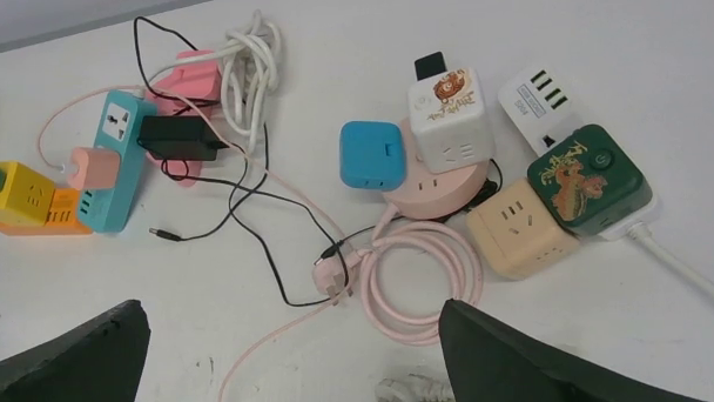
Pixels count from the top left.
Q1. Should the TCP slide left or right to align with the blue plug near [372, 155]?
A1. right

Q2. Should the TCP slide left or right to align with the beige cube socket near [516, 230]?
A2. right

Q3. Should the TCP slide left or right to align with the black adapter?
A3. left

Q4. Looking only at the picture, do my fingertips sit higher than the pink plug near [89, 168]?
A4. no

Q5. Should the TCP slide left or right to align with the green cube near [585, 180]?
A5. right

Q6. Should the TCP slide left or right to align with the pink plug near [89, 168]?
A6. left

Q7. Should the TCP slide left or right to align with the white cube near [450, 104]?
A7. right

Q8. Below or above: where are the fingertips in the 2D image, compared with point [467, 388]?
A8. above

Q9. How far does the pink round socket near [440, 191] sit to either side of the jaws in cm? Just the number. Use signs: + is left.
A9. -11.9

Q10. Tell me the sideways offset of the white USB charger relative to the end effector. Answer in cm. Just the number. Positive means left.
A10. -20.1

